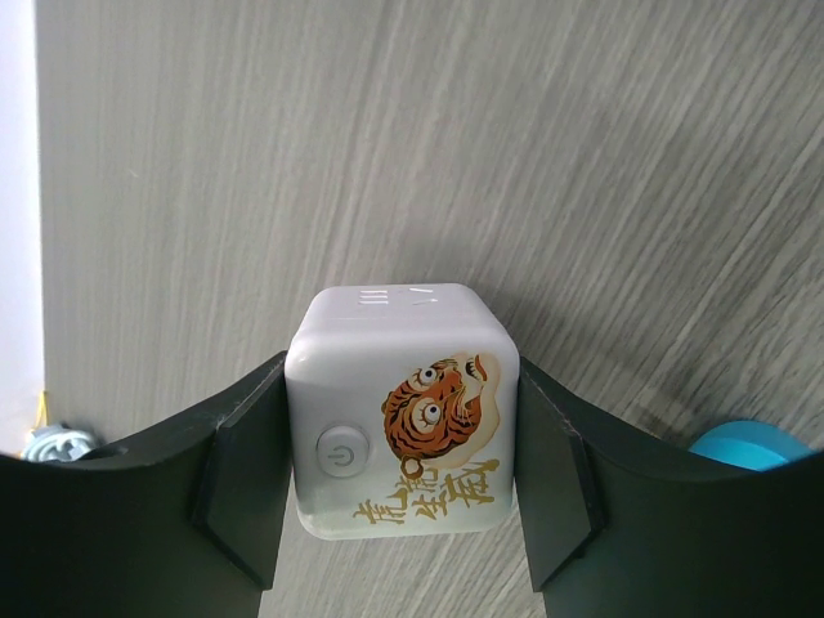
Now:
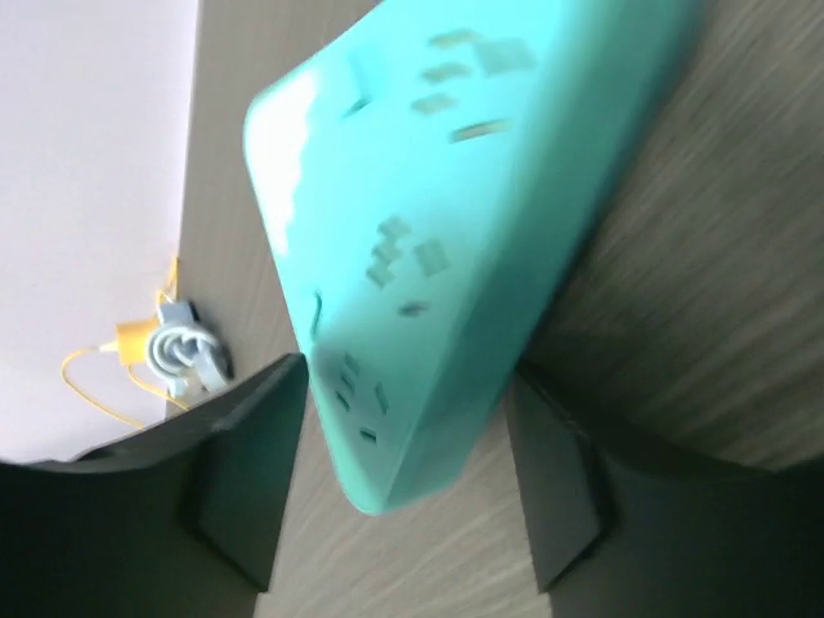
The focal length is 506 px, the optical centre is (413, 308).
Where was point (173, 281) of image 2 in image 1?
[42, 416]
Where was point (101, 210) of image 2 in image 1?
out of view
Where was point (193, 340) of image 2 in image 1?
[68, 442]
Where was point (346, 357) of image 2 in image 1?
moved
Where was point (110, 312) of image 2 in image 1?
out of view
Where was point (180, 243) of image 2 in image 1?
[45, 375]
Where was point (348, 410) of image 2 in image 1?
moved
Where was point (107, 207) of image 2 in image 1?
out of view
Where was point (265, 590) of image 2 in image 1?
on the gripper
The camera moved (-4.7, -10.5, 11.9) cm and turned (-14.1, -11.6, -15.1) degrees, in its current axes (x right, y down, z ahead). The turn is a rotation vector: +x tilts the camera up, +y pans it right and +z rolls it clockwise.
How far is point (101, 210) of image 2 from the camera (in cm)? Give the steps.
Same point in image 1: out of view, so can't triangulate
Estimated depth ≈ 47.6 cm
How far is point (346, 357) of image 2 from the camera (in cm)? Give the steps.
Same point in image 1: it moved, so can't triangulate
Estimated depth ≈ 14.0 cm
